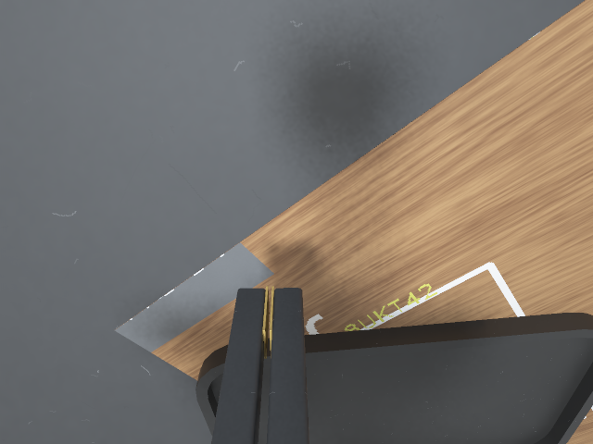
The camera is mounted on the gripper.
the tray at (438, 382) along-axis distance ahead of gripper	41 mm.
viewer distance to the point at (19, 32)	102 mm.
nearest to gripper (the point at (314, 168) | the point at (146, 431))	The point at (314, 168).
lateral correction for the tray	91 mm right.
